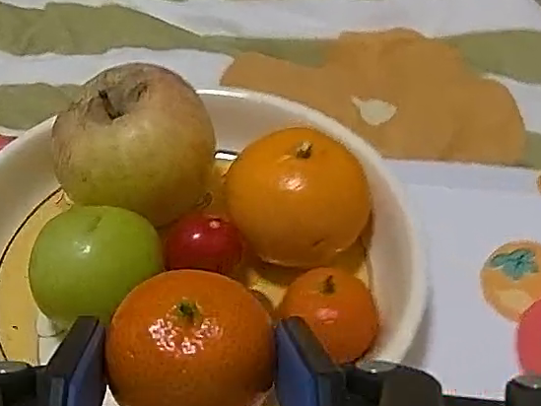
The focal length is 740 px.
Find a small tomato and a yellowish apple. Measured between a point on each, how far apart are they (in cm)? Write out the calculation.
Small tomato: at (208, 241), depth ≈ 28.8 cm
Yellowish apple: at (134, 146), depth ≈ 29.4 cm
Difference across the image ≈ 4.8 cm
Depth difference = 29.4 - 28.8 = 0.6 cm
Total distance = sqrt(difference across the image^2 + depth difference^2) = sqrt(4.8^2 + 0.6^2) = 4.8 cm
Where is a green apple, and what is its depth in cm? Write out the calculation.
Position in the image: (95, 259)
Edges: (38, 308), (138, 214)
Apparent size = sqrt((138 - 38)^2 + (308 - 214)^2) = 137 px
Real size ≈ 5.3 cm
Distance from the camera = focal length * real size / apparent size = 740 * 5.3 / 137 = 28.6 cm
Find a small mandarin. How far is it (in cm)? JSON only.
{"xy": [331, 310], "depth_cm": 26.2}
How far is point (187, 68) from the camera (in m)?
0.723
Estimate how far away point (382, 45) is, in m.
0.722
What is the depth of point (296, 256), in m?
0.293
